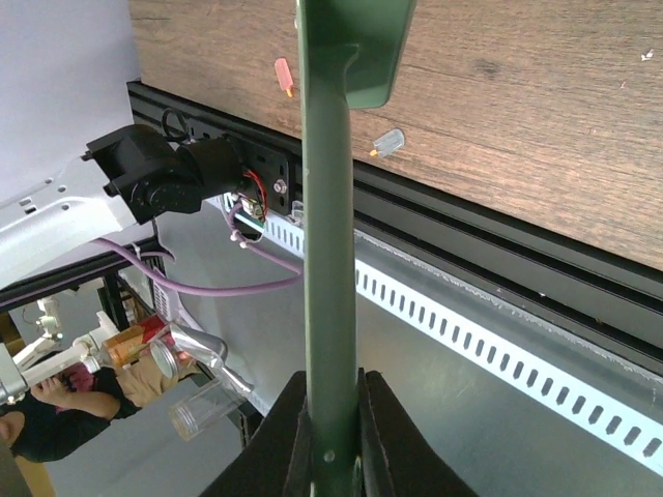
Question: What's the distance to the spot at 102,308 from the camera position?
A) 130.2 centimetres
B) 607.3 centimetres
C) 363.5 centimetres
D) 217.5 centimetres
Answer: A) 130.2 centimetres

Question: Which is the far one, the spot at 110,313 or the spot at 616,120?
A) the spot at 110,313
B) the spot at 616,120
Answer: A) the spot at 110,313

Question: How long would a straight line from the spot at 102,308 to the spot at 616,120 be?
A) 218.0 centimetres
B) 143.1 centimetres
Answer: B) 143.1 centimetres

